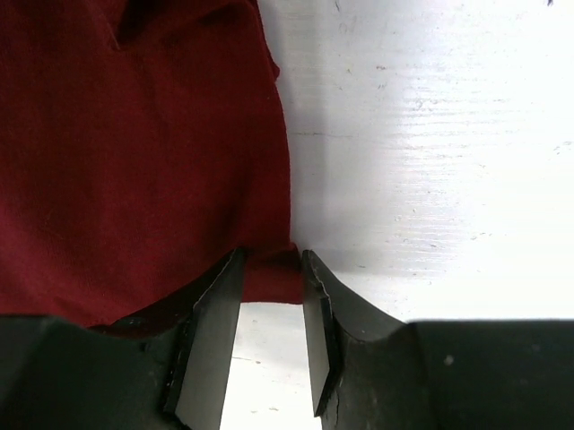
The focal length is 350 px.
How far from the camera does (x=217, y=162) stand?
12.2 cm

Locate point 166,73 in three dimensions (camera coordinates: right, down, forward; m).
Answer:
(-0.037, -0.045, 0.108)

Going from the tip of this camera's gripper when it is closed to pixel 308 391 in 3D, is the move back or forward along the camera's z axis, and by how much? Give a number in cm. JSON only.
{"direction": "forward", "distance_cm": 5.5}

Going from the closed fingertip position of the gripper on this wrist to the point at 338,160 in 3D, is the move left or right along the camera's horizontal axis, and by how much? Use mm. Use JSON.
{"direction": "right", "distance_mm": 24}

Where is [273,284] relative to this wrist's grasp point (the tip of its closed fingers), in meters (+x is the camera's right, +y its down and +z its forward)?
(0.000, 0.012, 0.005)

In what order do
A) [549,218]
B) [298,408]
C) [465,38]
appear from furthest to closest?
[298,408] → [549,218] → [465,38]

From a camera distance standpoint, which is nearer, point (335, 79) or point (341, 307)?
point (341, 307)

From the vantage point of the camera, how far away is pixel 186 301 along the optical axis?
0.292ft

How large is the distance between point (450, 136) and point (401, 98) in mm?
20

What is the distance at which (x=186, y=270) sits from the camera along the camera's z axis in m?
0.142

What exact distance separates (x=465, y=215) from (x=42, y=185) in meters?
0.147

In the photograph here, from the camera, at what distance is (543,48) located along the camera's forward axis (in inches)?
3.65

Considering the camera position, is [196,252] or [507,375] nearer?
[507,375]

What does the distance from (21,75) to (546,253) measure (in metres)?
0.183

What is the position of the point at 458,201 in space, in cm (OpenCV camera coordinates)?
(6.0, -0.7, 12.1)

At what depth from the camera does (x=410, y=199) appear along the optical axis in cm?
12.4

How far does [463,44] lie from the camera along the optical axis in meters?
0.095

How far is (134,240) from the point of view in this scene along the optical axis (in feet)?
0.435

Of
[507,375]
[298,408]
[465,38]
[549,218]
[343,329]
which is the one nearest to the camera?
[507,375]

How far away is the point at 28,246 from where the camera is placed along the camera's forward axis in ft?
0.414

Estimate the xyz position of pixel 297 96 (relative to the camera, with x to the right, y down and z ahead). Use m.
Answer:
(0.003, -0.039, 0.111)

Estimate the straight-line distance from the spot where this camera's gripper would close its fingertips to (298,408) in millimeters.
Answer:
121

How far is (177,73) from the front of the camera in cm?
10.7

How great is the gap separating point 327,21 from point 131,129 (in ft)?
0.230

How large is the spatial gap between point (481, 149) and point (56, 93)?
0.133 meters

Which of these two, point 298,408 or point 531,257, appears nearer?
point 531,257
